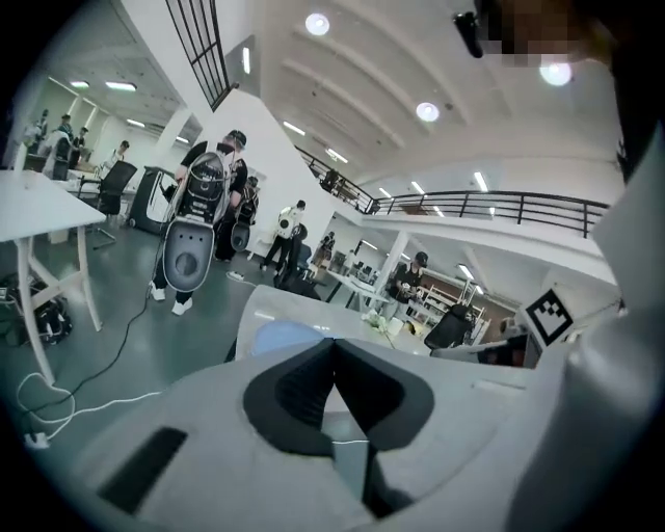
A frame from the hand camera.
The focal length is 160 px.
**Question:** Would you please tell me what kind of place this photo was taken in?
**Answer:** A large indoor workspace

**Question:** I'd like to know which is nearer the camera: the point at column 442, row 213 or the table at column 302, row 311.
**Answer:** table at column 302, row 311

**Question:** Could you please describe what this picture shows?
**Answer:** A fisheye view from a gripper with dark jaws shows a large, bright indoor space where several people, some wearing bulky gear on their backs, stand or work among tables and chairs.

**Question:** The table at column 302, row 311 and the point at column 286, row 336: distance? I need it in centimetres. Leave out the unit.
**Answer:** 26

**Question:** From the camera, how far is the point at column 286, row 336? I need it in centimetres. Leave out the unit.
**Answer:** 47

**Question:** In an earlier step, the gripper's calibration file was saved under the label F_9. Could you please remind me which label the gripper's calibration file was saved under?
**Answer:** F_9

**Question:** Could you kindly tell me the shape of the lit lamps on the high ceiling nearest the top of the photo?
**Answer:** Round

